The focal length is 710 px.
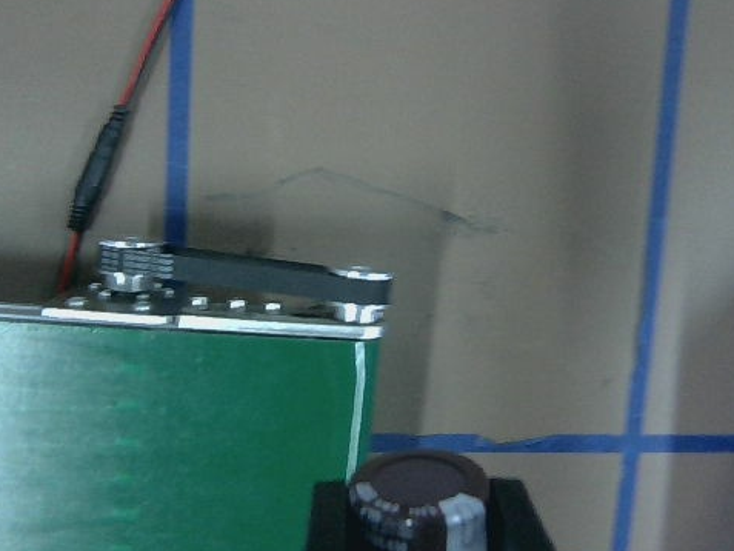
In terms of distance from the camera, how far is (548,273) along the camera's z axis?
13.83 inches

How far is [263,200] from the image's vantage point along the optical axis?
0.331 metres

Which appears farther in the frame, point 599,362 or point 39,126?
point 599,362

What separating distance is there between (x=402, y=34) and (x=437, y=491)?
0.773 feet

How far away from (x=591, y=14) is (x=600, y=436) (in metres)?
0.210

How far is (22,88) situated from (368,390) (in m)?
0.202

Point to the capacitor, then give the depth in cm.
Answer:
(417, 539), 14.0 cm

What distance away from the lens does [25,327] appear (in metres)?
0.262

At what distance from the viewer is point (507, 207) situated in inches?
13.53

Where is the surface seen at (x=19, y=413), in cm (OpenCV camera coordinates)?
(-13.0, 5.2, 26.8)

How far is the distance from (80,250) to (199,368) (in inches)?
3.85

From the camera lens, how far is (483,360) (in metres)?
0.355

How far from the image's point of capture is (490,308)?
0.351 metres

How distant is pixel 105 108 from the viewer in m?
0.318

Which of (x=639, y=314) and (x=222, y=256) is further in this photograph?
(x=639, y=314)

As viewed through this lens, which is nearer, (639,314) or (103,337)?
(103,337)

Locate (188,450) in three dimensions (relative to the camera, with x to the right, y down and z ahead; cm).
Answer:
(-6.9, 6.7, 27.7)

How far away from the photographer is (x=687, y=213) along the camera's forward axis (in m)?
0.354
